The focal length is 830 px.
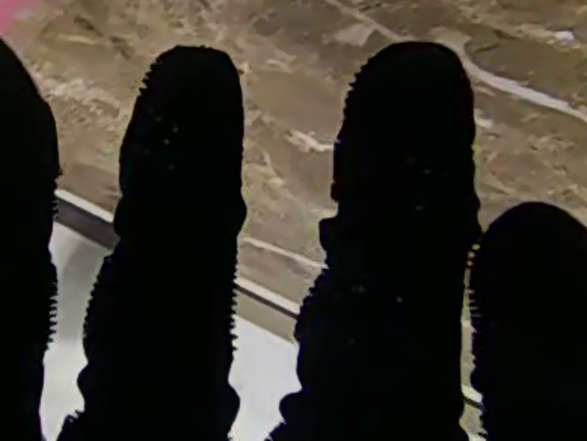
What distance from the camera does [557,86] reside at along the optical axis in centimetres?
24.0

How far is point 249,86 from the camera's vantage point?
308mm

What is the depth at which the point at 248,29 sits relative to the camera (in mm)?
277

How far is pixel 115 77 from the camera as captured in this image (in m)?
0.350

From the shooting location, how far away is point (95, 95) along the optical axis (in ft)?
1.225

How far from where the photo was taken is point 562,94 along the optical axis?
24.2 centimetres

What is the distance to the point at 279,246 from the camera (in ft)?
1.416

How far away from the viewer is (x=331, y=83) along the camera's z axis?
283 millimetres
